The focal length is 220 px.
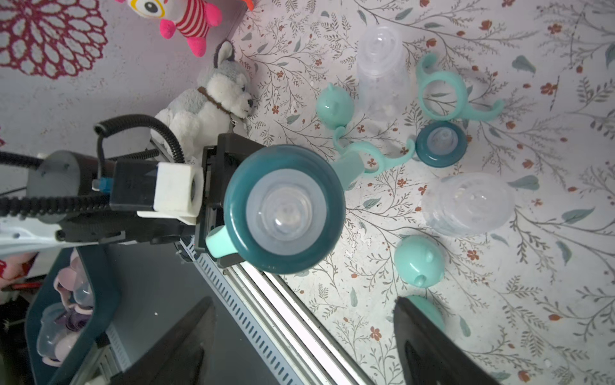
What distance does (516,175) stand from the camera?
0.986 feet

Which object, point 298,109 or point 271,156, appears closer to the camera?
point 271,156

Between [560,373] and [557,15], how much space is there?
1.447 ft

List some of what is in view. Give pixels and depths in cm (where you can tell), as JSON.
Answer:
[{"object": "loose teal collar", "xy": [441, 143], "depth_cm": 31.1}, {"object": "loose mint ring", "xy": [442, 89]}, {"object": "dark teal nipple collar", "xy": [285, 207]}]

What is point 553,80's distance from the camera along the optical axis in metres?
0.30

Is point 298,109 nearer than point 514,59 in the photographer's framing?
No

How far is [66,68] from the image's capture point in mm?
440

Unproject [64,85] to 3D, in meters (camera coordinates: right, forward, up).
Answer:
(-0.508, 0.452, 0.202)

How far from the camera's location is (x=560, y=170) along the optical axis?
28.3 centimetres

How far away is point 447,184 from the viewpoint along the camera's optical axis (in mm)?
225

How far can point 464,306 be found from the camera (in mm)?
307

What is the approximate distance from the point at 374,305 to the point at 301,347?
0.515 feet

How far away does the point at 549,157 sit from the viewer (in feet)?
0.95

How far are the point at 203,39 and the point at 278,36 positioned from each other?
0.600 ft

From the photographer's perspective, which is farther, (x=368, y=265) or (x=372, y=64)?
(x=368, y=265)

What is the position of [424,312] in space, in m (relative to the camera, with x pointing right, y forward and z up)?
(0.166, 0.299, -0.160)

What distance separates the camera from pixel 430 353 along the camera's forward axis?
0.227 feet

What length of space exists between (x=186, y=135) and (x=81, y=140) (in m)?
0.33
